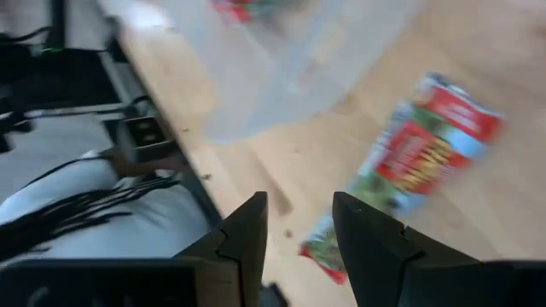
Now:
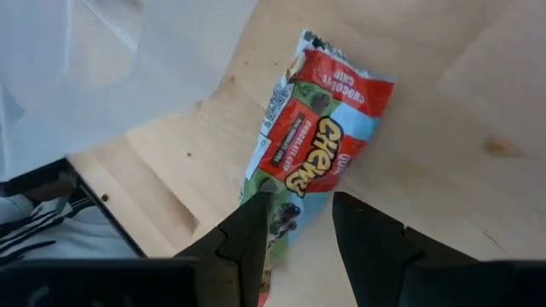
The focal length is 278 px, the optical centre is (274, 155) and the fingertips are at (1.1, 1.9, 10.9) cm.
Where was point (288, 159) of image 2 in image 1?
[398, 165]
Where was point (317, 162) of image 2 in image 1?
[424, 170]
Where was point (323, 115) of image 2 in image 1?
[436, 135]
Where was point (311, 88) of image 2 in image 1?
[428, 112]
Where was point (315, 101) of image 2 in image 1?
[431, 124]
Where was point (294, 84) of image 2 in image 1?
[413, 108]
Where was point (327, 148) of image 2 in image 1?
[435, 161]
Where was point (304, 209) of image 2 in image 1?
[406, 204]
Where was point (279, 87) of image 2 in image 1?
[399, 108]
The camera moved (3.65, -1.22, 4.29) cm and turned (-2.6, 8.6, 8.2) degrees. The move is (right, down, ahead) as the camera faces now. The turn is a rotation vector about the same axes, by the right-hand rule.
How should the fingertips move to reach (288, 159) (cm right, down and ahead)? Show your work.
Same point in image 1: (398, 165)
Lens distortion: small
Without the rotation = (398, 165) rotated by (2.6, -8.6, -8.2) degrees = (350, 138)
Shift in x = 350 - 288 = 62 px
Pixels from centre = 350 - 274 = 76 px
Depth = (focal length · move right - pixels from centre · move ahead) / shift = (278 · 3.65 - 76 · 4.29) / 62 = (1014.7 - 326.04) / 62 = 688.66 / 62 = 11.1 cm
Right of the camera = (x - centre x) · depth / focal length = (288 - 274) · 11.1 / 278 = 0.6 cm
Down from the camera = (y - centre y) · depth / focal length = (159 - 155) · 11.1 / 278 = 0.2 cm
Offset = (right, down, depth) - fingertips = (0.6, 0.2, 11.1) - (1.1, 1.9, 10.9) = (-0.5, -1.7, 0.2) cm
Between the fingers? maybe
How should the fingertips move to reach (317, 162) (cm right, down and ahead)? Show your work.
Same point in image 1: (424, 170)
Lens distortion: small
Without the rotation = (424, 170) rotated by (2.6, -8.6, -8.2) degrees = (374, 140)
Shift in x = 374 - 317 = 57 px
Pixels from centre = 374 - 274 = 100 px
Depth = (focal length · move right - pixels from centre · move ahead) / shift = (278 · 3.65 - 100 · 4.29) / 57 = (1014.7 - 429) / 57 = 585.7 / 57 = 10.3 cm
Right of the camera = (x - centre x) · depth / focal length = (317 - 274) · 10.3 / 278 = 1.6 cm
Down from the camera = (y - centre y) · depth / focal length = (162 - 155) · 10.3 / 278 = 0.3 cm
Offset = (right, down, depth) - fingertips = (1.6, 0.3, 10.3) - (1.1, 1.9, 10.9) = (0.5, -1.6, -0.6) cm
Between the fingers? maybe
